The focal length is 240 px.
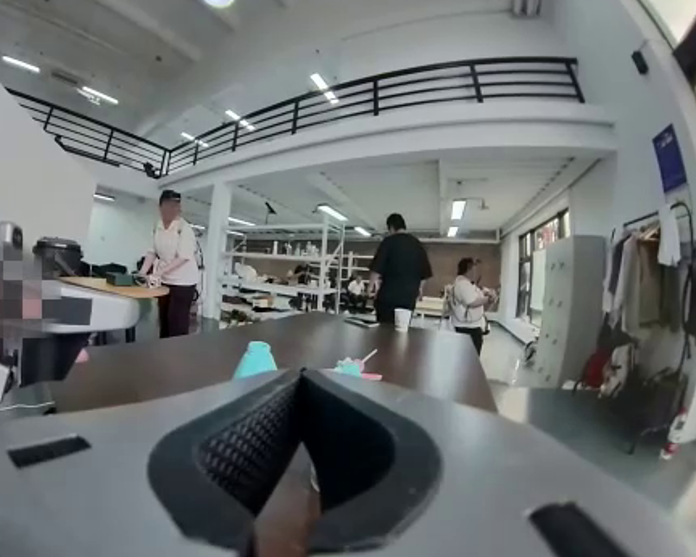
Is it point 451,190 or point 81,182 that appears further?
point 451,190

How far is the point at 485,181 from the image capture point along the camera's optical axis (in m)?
3.567

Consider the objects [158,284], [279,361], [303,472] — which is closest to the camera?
[303,472]

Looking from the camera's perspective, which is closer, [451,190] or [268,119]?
[268,119]

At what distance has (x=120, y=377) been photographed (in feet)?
1.049

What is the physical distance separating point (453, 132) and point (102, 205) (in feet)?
24.549

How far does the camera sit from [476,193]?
13.587ft

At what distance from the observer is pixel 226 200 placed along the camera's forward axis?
372.1 centimetres

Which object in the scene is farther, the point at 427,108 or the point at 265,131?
the point at 265,131

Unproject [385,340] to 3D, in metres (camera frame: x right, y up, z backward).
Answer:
(0.142, -0.228, -0.900)

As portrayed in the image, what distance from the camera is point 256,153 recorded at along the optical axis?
10.374ft

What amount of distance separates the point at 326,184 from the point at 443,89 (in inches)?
92.62

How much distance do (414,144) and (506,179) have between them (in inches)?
79.69

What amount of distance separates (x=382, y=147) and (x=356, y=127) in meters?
0.404

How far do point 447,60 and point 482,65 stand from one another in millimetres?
476

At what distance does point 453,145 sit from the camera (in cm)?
230.1

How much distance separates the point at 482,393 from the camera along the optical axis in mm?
507

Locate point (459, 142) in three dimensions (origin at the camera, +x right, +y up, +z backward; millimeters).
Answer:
(1223, 1383, -2273)

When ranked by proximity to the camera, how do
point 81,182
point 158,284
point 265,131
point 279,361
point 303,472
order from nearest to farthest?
point 303,472, point 279,361, point 158,284, point 81,182, point 265,131

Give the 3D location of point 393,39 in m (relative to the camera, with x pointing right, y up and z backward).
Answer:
(0.852, 3.469, -2.647)

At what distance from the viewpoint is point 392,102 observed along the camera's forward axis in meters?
2.732

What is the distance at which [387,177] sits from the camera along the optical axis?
12.743ft

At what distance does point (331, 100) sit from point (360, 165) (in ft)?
3.778
